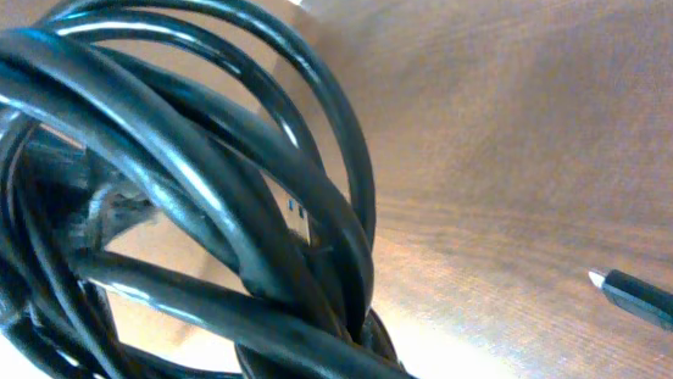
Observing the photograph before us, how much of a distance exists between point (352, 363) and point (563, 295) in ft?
0.65

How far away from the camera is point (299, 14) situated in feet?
2.85

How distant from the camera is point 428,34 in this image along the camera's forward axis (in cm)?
40.7

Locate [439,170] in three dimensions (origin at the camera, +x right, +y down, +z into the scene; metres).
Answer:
(0.085, -0.016, 0.328)

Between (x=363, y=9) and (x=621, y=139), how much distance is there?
443 millimetres

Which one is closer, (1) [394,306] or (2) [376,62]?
(1) [394,306]

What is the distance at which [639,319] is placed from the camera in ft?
0.59

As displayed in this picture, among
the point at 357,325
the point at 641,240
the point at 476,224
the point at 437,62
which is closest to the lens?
the point at 357,325

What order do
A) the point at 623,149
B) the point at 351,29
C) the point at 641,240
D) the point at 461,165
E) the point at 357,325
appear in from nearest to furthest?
the point at 357,325
the point at 641,240
the point at 623,149
the point at 461,165
the point at 351,29

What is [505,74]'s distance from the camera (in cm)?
30.1

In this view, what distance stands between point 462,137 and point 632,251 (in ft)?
0.49

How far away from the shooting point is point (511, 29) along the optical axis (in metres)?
0.31

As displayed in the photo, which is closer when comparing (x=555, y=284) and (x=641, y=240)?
(x=641, y=240)

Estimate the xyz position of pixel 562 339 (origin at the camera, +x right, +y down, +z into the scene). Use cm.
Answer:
(11.9, 7.9, 20.5)

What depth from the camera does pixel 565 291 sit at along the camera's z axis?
21.2 centimetres

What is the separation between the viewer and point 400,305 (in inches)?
12.34

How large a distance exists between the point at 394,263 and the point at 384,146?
0.13m

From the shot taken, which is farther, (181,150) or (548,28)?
(548,28)

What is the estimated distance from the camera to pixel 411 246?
32.6 cm

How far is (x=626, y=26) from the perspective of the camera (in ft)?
0.76

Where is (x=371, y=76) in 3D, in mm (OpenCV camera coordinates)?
(43, -138, 484)

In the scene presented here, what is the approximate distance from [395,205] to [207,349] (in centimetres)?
46.6

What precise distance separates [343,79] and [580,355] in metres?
0.44
